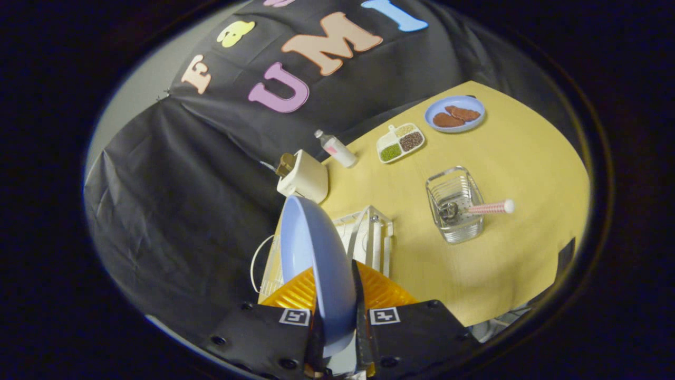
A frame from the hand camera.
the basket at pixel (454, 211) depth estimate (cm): 25.6
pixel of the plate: (316, 264)
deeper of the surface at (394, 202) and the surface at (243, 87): surface at (243, 87)
